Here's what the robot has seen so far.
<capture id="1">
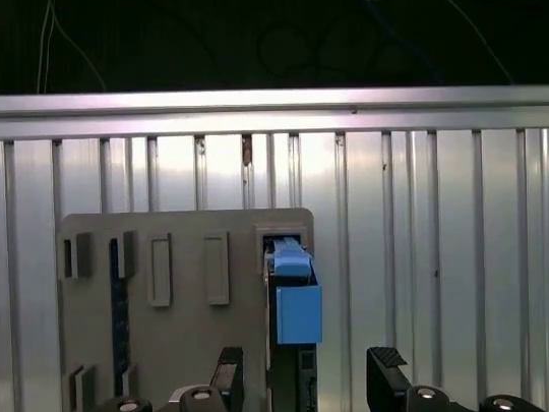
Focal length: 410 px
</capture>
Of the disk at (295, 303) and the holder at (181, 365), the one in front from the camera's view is the disk.
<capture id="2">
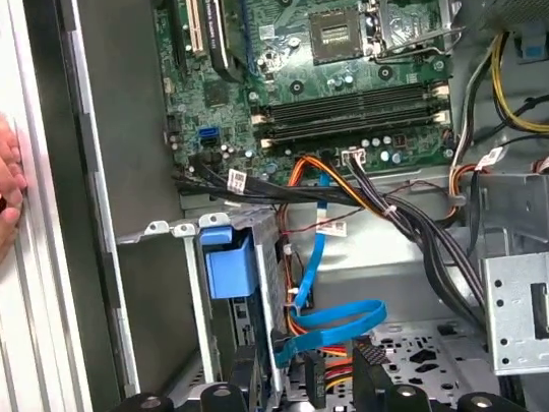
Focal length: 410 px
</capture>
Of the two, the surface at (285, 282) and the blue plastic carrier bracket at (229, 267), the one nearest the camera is the blue plastic carrier bracket at (229, 267).
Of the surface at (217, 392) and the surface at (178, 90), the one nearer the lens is the surface at (217, 392).
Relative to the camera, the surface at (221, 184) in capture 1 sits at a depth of 34.3 cm.
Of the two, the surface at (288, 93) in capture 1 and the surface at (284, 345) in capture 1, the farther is the surface at (288, 93) in capture 1.
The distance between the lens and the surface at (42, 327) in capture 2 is 43.1 cm.
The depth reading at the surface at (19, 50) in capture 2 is 41.2 cm.
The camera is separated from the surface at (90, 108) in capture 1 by 34.0 cm.
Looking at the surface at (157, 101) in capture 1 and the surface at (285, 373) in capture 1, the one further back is the surface at (157, 101) in capture 1.
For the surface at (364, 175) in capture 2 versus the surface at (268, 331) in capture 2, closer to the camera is the surface at (268, 331) in capture 2.
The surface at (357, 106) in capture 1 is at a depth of 34.6 cm.
